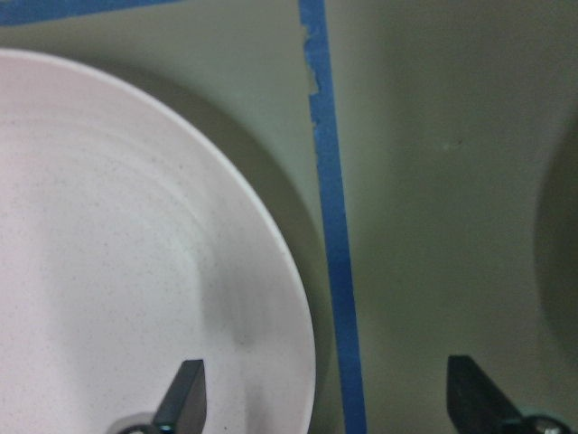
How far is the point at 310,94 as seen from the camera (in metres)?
0.167

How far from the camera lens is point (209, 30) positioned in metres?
0.163

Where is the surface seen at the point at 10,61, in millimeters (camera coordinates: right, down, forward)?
(-100, -56, 148)

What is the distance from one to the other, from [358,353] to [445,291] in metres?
0.047

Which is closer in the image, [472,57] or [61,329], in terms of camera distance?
[472,57]

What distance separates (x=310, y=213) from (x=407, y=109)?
0.057 meters

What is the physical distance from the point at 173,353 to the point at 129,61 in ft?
0.409

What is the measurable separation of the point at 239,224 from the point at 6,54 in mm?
102

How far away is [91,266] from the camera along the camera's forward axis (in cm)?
18.0

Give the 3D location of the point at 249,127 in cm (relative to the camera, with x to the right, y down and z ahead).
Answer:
(-1.7, -3.7, 17.0)

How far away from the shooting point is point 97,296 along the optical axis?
7.18 inches

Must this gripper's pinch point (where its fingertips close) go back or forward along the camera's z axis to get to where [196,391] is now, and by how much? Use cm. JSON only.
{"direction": "back", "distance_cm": 2.7}

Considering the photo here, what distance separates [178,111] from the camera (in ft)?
0.558

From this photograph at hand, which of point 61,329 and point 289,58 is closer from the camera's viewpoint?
point 289,58

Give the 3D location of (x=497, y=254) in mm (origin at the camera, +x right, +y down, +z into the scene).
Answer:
(87, 15, 176)

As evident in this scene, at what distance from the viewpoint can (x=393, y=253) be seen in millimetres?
177

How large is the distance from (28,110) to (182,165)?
6.6 centimetres

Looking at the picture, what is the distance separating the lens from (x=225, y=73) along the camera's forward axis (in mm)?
166

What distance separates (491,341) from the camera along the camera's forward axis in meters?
0.183

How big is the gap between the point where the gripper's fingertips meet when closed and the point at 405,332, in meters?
0.045

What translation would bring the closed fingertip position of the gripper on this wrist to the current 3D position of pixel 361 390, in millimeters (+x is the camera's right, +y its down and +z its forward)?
(19, 20, 29)

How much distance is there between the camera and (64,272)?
18.1cm

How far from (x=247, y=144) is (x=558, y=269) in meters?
0.141

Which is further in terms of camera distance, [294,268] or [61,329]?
[61,329]

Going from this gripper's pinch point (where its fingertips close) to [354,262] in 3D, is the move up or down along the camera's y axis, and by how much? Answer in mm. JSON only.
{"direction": "up", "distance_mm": 39}
